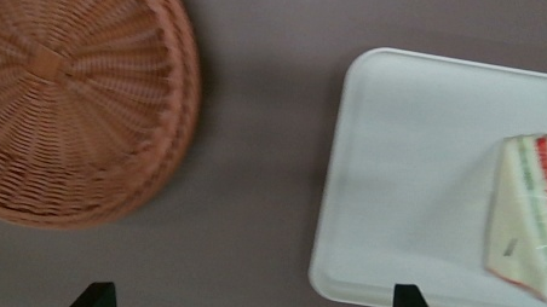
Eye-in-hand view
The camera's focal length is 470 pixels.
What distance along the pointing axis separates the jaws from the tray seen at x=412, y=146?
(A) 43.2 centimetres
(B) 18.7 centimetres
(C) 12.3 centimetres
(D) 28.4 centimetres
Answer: (D)
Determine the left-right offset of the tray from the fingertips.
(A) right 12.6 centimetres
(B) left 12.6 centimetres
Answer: (A)
